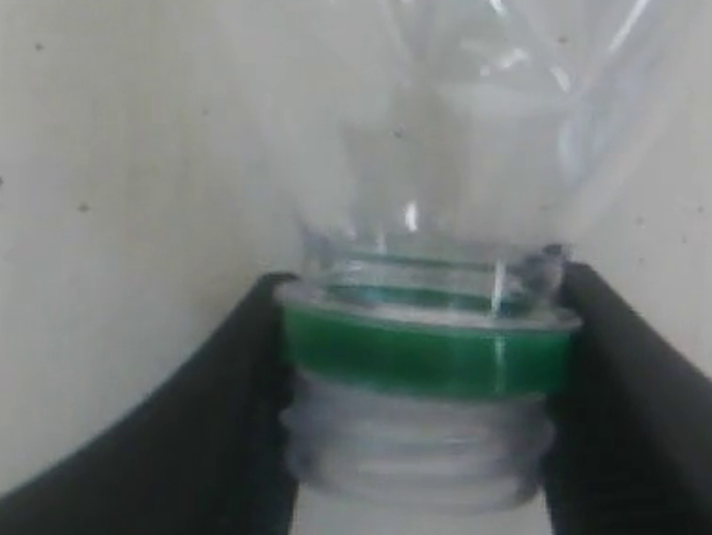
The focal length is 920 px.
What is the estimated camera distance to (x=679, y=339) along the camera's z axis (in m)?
0.133

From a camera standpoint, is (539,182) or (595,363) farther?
(539,182)

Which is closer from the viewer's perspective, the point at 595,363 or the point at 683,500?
the point at 683,500

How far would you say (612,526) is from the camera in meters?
0.094

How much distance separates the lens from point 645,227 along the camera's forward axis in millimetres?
131

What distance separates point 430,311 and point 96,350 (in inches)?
1.99

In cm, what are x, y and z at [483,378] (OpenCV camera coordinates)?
(1.4, 1.2, 10.1)

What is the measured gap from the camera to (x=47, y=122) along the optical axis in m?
0.128

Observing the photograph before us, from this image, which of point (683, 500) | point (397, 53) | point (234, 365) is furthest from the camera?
point (397, 53)

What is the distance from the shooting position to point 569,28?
0.127 m

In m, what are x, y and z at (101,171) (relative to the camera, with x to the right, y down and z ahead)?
(-0.035, -0.013, 0.129)

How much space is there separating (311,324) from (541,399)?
0.028 metres

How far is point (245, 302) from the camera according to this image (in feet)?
0.378

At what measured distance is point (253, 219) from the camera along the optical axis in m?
0.130

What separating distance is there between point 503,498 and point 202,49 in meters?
0.071

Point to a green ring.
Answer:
[425,350]

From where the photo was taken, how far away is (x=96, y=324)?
0.131m

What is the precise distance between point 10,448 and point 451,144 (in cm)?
7.3
